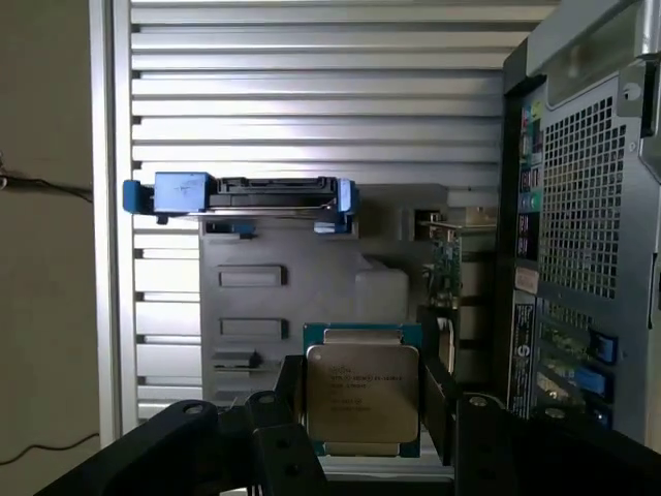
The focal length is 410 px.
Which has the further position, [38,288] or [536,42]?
[38,288]

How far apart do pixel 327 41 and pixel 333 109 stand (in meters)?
0.057

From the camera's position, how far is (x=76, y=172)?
1.193 m

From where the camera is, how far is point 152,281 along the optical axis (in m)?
0.361

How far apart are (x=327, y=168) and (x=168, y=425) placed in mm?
288

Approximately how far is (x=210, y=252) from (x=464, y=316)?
0.229m

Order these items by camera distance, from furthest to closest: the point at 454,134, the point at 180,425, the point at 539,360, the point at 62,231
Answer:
the point at 62,231
the point at 454,134
the point at 539,360
the point at 180,425

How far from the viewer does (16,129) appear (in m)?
1.200

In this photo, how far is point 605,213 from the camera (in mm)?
218

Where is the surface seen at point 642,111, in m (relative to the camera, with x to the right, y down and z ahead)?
(0.151, -0.068, 0.193)

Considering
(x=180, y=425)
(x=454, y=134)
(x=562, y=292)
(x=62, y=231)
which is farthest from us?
(x=62, y=231)

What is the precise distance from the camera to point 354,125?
34.8 cm

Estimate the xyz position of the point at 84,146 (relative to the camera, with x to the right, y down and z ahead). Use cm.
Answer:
(-72.4, -31.4, 118.5)

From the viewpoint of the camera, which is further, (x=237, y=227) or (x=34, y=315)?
(x=34, y=315)

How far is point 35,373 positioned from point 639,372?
1.523m

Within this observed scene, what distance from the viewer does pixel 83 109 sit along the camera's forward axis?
1.181 meters

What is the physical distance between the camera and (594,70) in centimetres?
23.0

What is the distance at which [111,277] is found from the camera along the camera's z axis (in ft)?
1.177

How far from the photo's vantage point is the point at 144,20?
1.134 ft

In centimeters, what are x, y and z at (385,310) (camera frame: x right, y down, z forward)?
(2.9, 3.0, 21.3)

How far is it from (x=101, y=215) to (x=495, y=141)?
34.6 cm

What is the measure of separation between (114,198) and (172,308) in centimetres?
11.1

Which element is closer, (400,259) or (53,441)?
(400,259)
